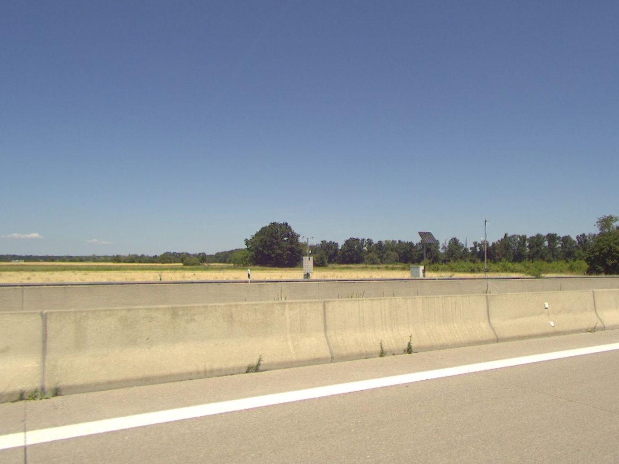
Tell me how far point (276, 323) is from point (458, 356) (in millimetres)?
2689

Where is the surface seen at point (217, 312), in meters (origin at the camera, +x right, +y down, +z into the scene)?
(-1.15, 0.97, 5.99)

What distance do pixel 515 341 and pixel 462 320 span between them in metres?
0.95

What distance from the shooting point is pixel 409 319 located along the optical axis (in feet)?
25.0

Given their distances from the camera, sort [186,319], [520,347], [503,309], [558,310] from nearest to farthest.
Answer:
[186,319]
[520,347]
[503,309]
[558,310]

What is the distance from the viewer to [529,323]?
9.13m

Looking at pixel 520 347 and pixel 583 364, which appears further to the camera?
pixel 520 347

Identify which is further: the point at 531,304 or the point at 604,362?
the point at 531,304

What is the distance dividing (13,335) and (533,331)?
8399 millimetres

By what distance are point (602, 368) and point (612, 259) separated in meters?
70.2

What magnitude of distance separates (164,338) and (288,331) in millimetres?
1640

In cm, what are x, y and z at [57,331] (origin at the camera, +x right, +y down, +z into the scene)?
(-267, 102, 506)

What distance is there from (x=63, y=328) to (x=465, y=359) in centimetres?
516

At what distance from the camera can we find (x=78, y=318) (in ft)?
17.0

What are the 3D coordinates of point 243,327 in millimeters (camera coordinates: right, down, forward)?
(-854, 1191, 6177)

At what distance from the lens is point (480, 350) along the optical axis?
24.4ft

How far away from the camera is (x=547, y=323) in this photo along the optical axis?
9.33 m

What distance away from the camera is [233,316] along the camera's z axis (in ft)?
20.0

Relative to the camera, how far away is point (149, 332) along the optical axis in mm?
5530

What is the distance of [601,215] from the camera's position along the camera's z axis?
71032 mm

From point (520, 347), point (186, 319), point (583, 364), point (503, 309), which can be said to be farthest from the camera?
point (503, 309)

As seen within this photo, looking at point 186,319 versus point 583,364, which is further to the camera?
point 583,364

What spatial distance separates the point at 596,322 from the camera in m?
10.1
